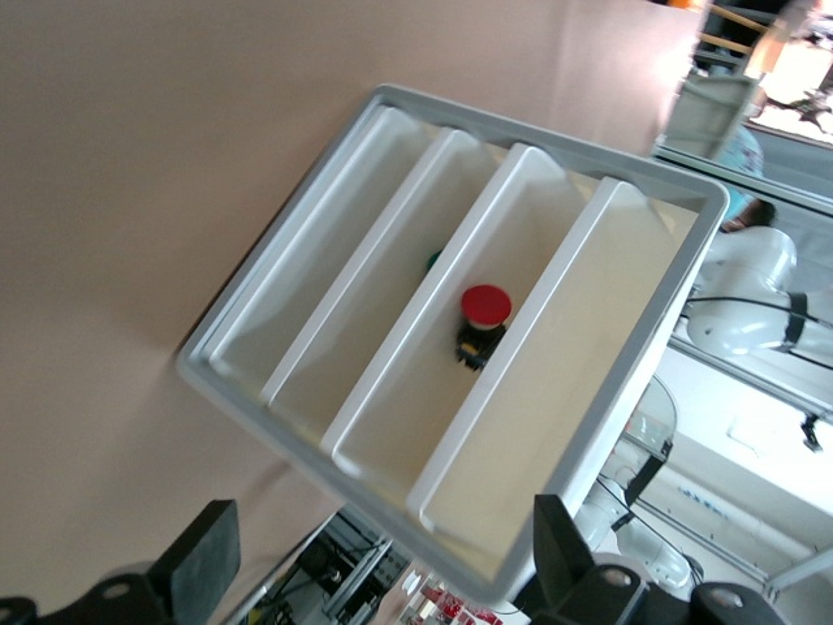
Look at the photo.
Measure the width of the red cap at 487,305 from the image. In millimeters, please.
38 mm
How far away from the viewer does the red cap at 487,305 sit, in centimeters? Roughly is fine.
39 cm
